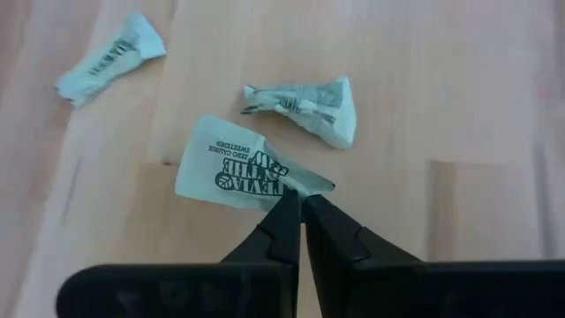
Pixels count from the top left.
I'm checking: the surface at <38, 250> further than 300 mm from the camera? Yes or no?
no
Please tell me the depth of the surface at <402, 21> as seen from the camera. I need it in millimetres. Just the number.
138
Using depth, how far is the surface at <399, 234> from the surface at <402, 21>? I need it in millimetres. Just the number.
100
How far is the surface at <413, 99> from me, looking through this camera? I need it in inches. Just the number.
5.1
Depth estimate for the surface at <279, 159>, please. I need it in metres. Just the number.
0.110
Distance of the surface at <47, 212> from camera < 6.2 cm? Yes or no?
no
